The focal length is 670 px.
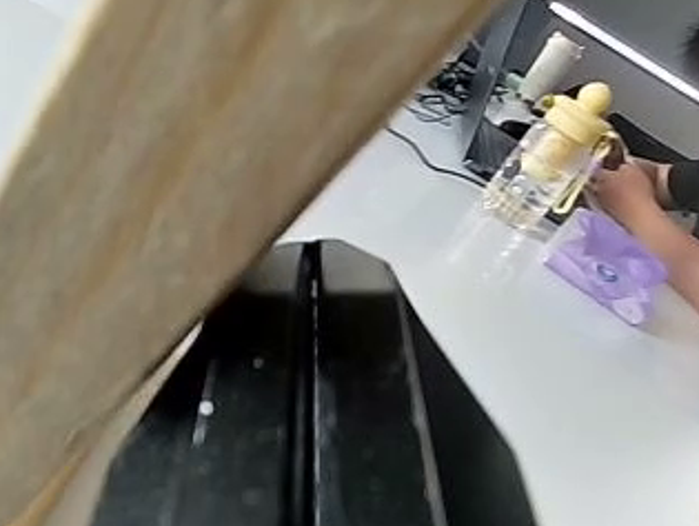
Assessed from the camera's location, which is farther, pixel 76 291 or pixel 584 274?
pixel 584 274

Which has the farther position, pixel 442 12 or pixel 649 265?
pixel 649 265

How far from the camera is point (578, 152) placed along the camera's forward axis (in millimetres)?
757

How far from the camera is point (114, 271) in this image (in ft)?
0.222

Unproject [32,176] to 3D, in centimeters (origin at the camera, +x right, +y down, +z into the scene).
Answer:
(-3.0, -0.8, 6.3)

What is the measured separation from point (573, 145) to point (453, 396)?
0.740 metres

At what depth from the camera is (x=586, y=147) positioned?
2.478ft

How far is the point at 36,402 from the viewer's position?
0.075 metres

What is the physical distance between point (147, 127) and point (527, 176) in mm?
761

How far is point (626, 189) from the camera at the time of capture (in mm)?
1063

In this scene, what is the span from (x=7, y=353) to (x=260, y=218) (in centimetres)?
3.2

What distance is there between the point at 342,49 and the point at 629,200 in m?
1.078

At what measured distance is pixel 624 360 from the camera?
2.164ft

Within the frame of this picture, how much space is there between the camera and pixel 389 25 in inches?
2.25

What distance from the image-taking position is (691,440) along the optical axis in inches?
23.30

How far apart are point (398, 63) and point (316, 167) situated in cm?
1.3

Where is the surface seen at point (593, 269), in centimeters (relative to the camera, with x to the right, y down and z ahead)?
(26.3, 0.6, 73.7)

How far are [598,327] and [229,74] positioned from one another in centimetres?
68.3

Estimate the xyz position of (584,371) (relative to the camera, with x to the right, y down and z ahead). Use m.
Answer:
(0.200, 0.092, 0.586)

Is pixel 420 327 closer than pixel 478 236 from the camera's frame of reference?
Yes

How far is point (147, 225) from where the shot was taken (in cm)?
6.6
